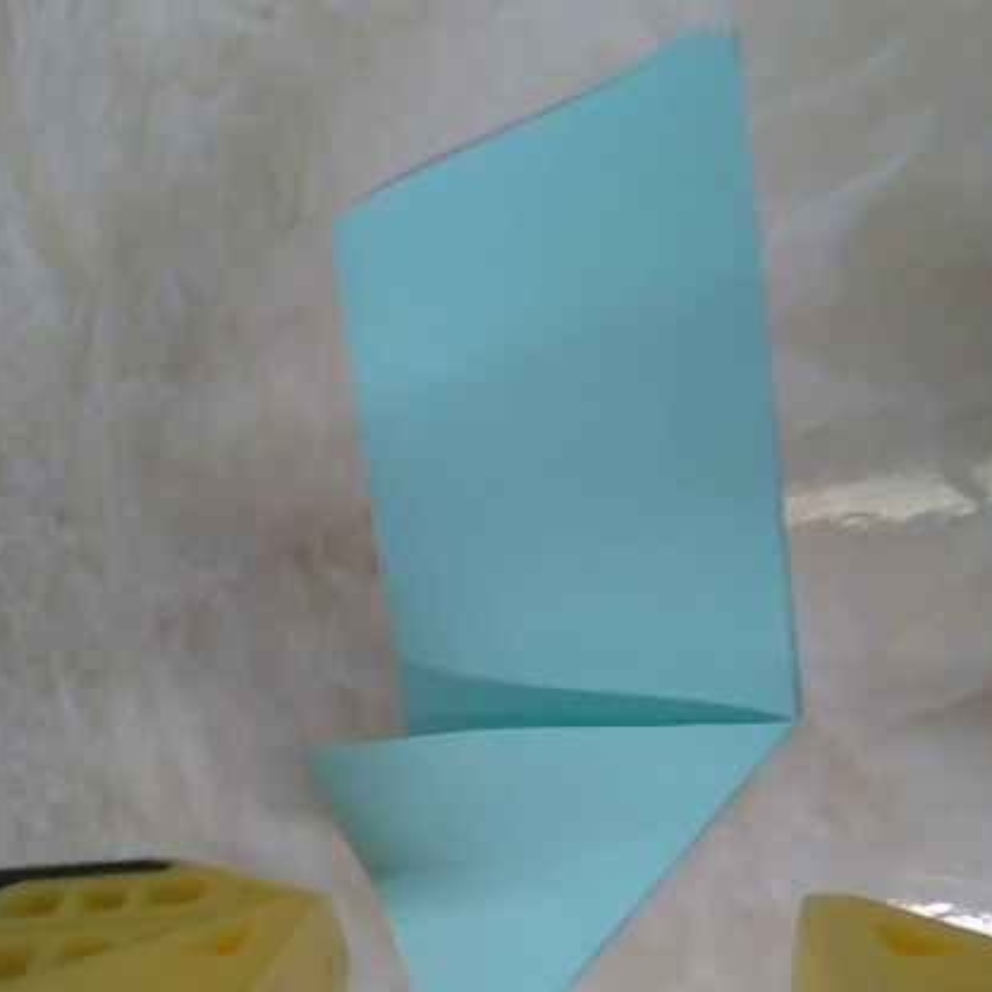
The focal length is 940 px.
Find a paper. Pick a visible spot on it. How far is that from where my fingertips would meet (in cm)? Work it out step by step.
Where the fingertips would meet: at (569, 939), depth ≈ 9.3 cm
Paper: at (553, 288), depth ≈ 15.3 cm
Ahead = object depth − fingertip depth = 15.3 − 9.3 = 6.0 cm
Right of the fingertips ≈ -0.2 cm
Down from the fingertips ≈ -8.4 cm
Total distance = √(ahead² + right² + down²) = √(6.0² + (-0.2)² + (-8.4)²) = 10.3 cm
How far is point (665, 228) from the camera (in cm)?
13.6
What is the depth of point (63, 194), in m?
0.293
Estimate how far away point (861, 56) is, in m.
0.112
